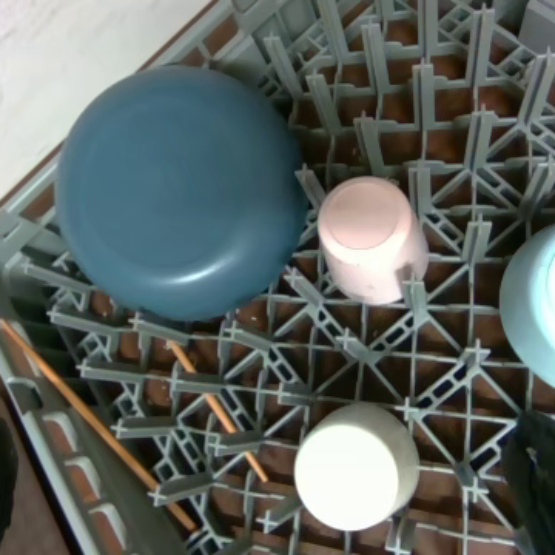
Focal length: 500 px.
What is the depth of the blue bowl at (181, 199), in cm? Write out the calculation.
Actual size: about 18.3 cm
Edge pixels: (61, 159), (302, 224)
Size in the image = sqrt((302 - 61)^2 + (224 - 159)^2) = 250 px
Depth = focal length * actual size / size in the image = 500 * 18.3 / 250 = 36.6 cm
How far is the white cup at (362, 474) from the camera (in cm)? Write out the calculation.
Actual size: about 6.0 cm
Edge pixels: (315, 427), (397, 509)
Size in the image = sqrt((397 - 315)^2 + (509 - 427)^2) = 116 px
Depth = focal length * actual size / size in the image = 500 * 6.0 / 116 = 25.9 cm
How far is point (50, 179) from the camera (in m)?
0.412
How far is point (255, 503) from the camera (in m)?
0.379
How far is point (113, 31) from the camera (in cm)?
50.2
